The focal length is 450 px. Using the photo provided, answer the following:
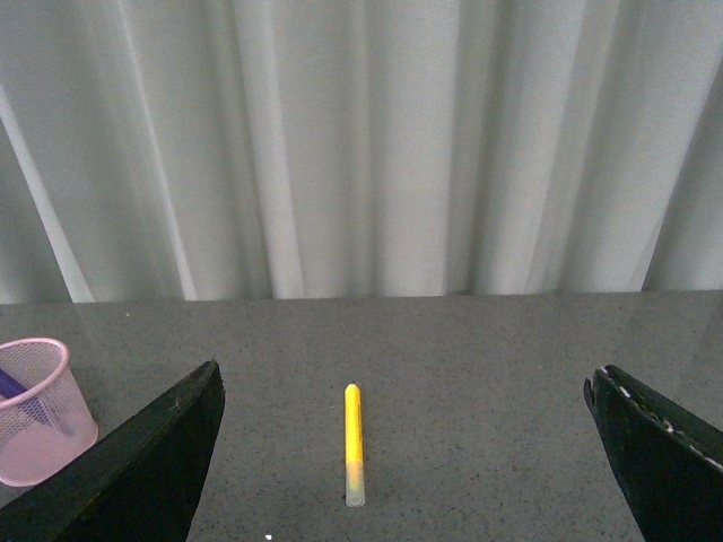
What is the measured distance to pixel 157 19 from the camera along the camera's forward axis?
47.1cm

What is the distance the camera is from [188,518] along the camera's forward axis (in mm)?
86

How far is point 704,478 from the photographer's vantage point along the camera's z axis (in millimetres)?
69

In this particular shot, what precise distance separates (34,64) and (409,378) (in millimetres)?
536

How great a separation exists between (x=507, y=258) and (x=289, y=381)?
348 millimetres

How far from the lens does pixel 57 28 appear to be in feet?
1.608

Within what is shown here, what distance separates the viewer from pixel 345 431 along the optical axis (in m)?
0.434

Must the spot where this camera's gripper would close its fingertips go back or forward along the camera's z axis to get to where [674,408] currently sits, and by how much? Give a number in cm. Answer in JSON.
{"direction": "back", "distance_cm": 2.0}

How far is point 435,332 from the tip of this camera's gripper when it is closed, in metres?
0.483

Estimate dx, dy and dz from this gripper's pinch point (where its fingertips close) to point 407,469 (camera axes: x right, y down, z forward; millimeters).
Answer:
(32, 148, 296)

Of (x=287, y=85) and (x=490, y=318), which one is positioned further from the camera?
(x=490, y=318)

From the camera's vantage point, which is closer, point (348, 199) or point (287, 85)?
point (287, 85)

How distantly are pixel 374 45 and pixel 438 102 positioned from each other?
99mm

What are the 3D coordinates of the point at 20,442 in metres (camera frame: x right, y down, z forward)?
(-0.268, 0.130, 0.350)

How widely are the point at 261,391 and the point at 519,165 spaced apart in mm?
414

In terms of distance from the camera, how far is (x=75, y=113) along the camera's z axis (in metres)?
0.532

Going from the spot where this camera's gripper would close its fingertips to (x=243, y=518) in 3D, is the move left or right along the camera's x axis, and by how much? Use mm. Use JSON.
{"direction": "left", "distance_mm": 103}

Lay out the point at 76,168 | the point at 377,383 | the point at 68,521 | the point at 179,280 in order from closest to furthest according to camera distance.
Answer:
the point at 68,521 → the point at 377,383 → the point at 76,168 → the point at 179,280

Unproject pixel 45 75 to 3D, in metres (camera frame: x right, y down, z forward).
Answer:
(-0.353, -0.225, 0.497)

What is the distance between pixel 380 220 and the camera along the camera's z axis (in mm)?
630

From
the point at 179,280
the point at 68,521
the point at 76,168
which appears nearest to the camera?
the point at 68,521

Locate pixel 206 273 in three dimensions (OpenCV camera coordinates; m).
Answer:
(-0.221, -0.004, 0.639)

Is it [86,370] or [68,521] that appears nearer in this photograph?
[68,521]

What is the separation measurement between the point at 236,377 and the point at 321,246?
0.717 ft

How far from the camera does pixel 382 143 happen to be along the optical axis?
57.0 centimetres

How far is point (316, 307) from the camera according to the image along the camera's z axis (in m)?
0.628

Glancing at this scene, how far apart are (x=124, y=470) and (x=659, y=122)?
2.129 feet
